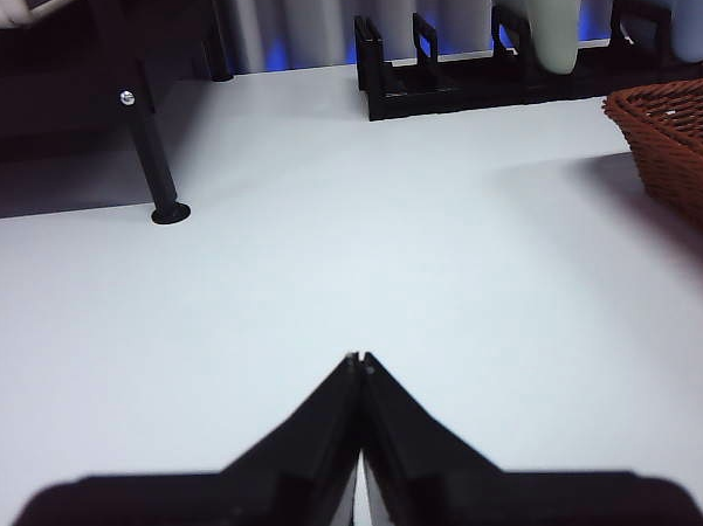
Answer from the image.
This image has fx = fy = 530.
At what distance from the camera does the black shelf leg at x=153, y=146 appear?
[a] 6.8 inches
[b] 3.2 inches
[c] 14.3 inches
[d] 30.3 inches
c

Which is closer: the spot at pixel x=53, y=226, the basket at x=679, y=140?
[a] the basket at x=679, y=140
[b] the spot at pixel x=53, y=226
a

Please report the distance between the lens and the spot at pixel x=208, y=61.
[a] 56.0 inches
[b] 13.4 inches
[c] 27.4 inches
c

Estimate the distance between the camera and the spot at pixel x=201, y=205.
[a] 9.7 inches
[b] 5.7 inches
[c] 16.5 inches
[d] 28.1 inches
c

